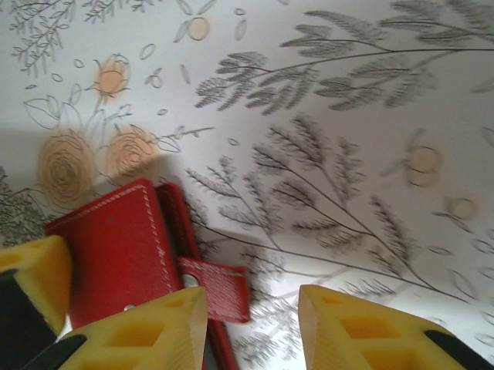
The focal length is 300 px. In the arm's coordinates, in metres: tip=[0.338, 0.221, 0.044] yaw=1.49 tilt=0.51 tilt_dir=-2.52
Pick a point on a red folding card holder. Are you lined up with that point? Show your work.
Red folding card holder: pixel (131, 240)
Going straight down, the gripper lands at: (277, 269)
Offset right in the image ≈ -0.057 m
Offset up in the image ≈ 0.011 m
Image right, in the arm's axes = (cos(yaw), sin(yaw)) = (cos(1.49), sin(1.49)) = (0.081, 0.997)
Image up, in the arm's axes = (-sin(yaw), cos(yaw)) = (-0.997, 0.081)
Move = offset right × image right + offset up × image up = -0.057 × (0.081, 0.997) + 0.011 × (-0.997, 0.081) = (-0.016, -0.056) m
Goal = tip + move = (0.338, 0.221) + (-0.016, -0.056) = (0.322, 0.165) m
Distance to move = √((-0.016)² + (-0.056)²) = 0.058 m
Lined up (within 0.02 m)? 0.058 ≥ 0.02, so no
